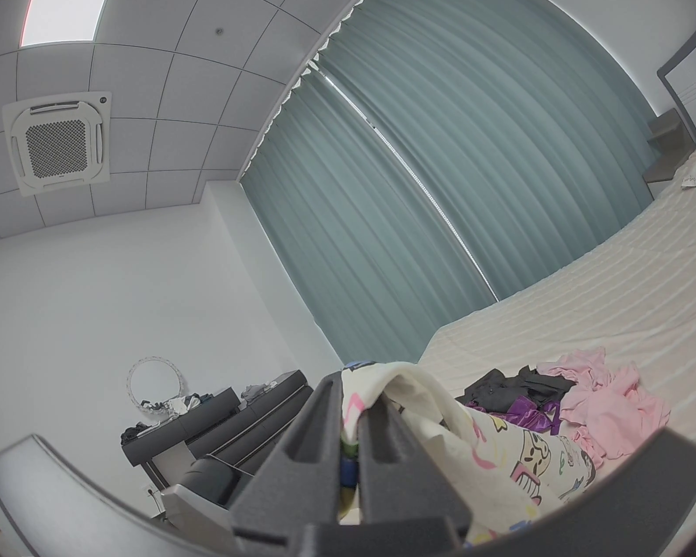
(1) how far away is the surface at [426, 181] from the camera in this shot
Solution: I'd estimate 1.42 m.
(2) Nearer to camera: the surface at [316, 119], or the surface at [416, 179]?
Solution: The surface at [416, 179], by the look of it.
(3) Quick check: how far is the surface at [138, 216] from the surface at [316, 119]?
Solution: Straight line: 2.24 m.
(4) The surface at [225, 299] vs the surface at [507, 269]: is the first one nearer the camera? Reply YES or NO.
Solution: NO.
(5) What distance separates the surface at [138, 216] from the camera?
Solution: About 1.91 m.
